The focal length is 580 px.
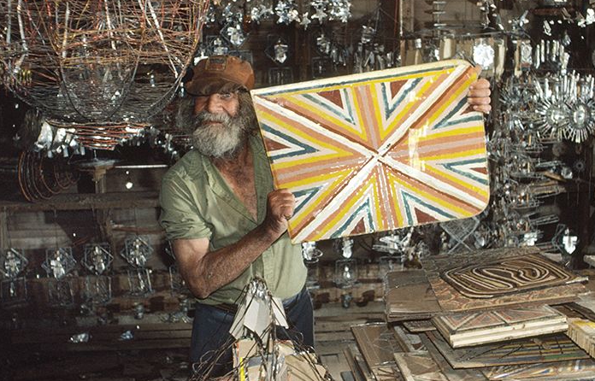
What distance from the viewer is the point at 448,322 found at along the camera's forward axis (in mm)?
2532

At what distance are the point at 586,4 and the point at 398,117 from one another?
3.39 meters

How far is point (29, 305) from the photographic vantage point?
530cm

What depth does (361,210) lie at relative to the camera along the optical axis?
276cm

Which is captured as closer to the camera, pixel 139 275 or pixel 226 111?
pixel 226 111

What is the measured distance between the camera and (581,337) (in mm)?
2445

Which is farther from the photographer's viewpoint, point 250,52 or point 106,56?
point 250,52

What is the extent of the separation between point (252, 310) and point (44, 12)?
4.17 ft

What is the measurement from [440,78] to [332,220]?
84cm

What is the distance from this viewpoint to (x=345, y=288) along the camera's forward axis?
543 centimetres

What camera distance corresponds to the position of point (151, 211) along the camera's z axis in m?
5.32

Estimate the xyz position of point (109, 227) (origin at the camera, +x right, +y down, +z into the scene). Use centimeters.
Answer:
(-166, 32, 524)

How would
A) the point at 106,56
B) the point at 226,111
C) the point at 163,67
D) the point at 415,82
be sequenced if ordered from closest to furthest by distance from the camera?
the point at 106,56, the point at 415,82, the point at 226,111, the point at 163,67

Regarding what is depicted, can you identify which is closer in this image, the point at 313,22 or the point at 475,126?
the point at 475,126

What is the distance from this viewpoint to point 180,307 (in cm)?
536

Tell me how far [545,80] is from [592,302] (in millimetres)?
2750

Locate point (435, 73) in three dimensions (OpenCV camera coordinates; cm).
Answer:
(65, -55, 268)

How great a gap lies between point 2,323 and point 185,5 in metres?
4.09

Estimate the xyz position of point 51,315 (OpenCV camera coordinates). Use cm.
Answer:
(-219, 111, 533)

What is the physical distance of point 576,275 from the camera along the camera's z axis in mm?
2762

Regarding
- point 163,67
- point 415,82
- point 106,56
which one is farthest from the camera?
point 163,67

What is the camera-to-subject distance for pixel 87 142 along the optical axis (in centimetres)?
418

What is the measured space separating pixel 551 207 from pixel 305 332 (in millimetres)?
3357
